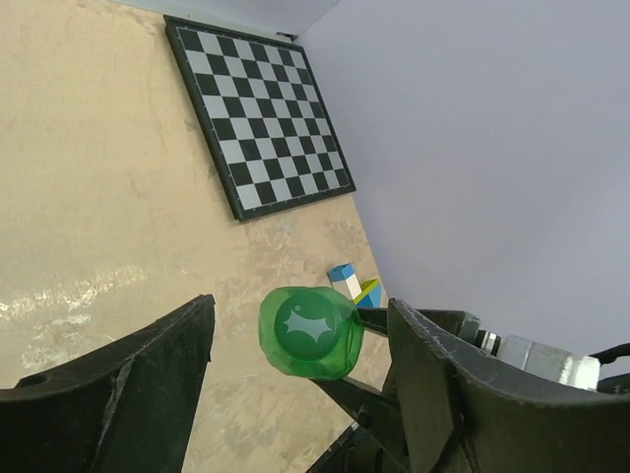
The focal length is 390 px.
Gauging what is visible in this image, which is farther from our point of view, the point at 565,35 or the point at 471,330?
the point at 565,35

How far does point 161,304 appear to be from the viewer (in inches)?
17.81

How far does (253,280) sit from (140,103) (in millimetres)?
281

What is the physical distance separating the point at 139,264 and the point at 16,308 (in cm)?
12.3

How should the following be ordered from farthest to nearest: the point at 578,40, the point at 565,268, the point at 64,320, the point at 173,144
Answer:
the point at 565,268 → the point at 578,40 → the point at 173,144 → the point at 64,320

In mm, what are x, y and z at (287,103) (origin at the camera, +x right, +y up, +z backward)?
(-61, 247, -697)

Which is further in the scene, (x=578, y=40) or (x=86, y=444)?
(x=578, y=40)

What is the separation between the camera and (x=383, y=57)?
2.402ft

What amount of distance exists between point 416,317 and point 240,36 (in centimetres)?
66.7

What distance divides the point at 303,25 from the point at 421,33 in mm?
256

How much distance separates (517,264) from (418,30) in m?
0.453

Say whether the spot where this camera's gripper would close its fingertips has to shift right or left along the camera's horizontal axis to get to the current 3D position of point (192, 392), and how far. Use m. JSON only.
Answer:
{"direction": "left", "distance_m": 0.032}

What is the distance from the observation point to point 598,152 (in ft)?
1.880

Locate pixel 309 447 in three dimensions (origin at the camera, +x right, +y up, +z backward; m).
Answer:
(-0.017, -0.303, -0.555)

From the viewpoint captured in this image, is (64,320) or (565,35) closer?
(64,320)

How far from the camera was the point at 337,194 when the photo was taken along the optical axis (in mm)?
737

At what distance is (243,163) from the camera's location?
58.0cm

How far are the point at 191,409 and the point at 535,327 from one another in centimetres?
69.9

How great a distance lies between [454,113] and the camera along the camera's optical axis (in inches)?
26.69

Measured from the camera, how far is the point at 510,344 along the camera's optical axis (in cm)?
14.7

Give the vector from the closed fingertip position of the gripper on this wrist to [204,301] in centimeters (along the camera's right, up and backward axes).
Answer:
(-3.3, 0.3, 1.4)

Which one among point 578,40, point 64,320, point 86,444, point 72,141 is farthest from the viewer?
point 578,40

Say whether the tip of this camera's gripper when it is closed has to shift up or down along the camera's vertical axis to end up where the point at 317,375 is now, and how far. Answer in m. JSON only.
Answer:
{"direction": "down", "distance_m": 0.051}

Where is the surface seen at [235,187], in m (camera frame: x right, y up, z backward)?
(-0.124, 0.075, -0.556)

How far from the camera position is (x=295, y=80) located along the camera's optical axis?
28.83 inches

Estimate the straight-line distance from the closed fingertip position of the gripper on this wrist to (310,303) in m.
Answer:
0.024

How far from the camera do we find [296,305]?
170 mm
